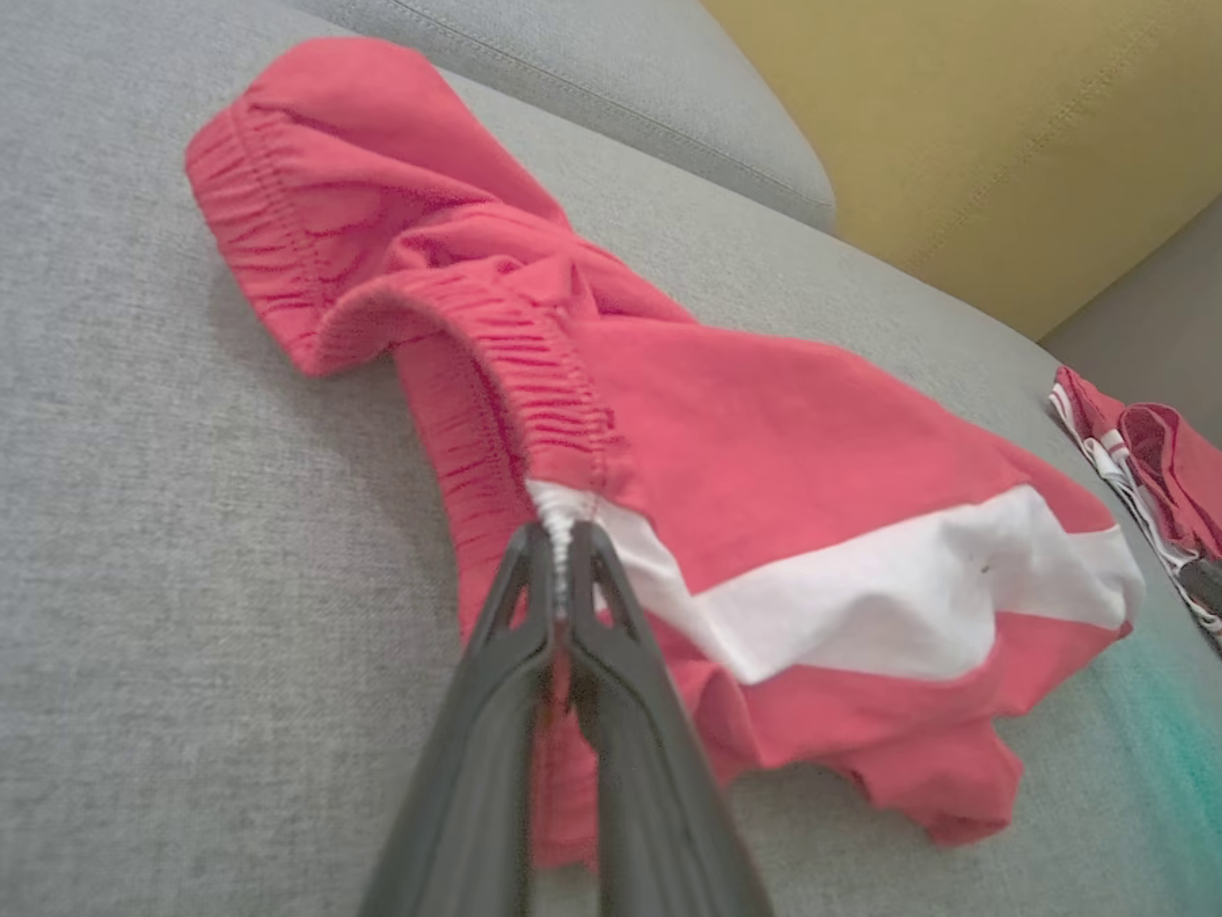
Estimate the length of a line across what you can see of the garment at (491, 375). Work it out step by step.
True size ≈ 22.6 cm
Endpoints: (191, 181), (1013, 714)
Size in the image = sqrt((1013 - 191)^2 + (714 - 181)^2) = 980 px
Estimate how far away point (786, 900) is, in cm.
13.7
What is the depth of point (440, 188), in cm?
14.6
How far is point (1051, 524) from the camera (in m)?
0.168
